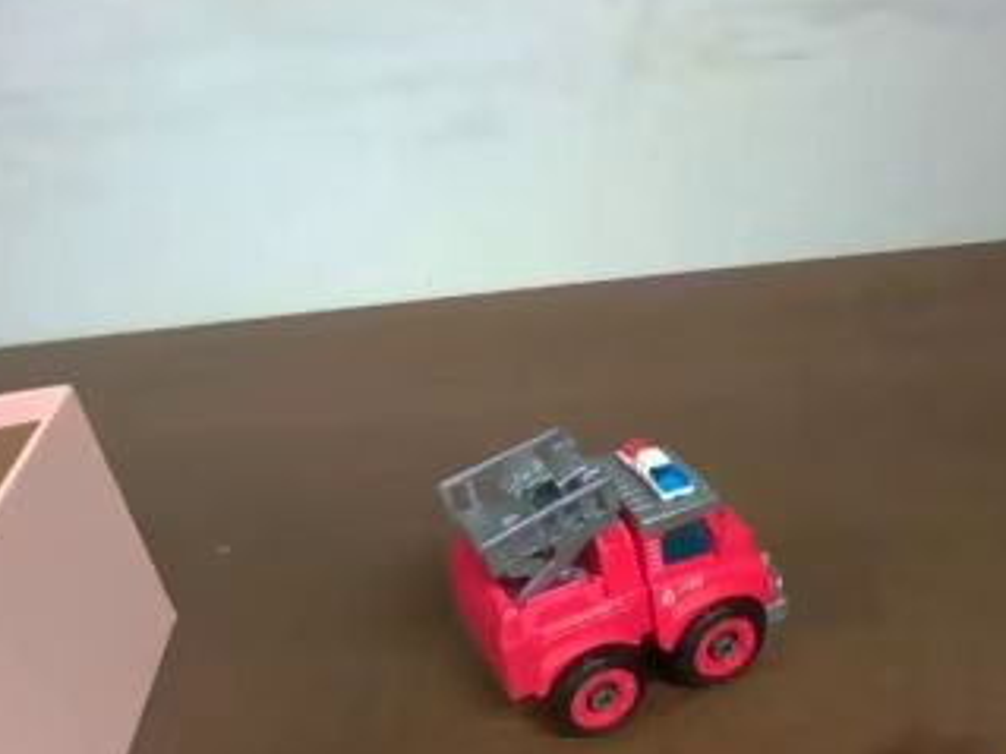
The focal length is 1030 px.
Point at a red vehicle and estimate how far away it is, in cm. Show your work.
Position in the image: (613, 575)
Edge pixels: (543, 433), (651, 658)
Size in the image = sqrt((651 - 543)^2 + (658 - 433)^2) = 250 px
Actual size: about 7.8 cm
Depth = focal length * actual size / size in the image = 1030 * 7.8 / 250 = 32.1 cm
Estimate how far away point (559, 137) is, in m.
0.568
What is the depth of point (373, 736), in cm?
33.5
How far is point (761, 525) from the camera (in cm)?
39.7
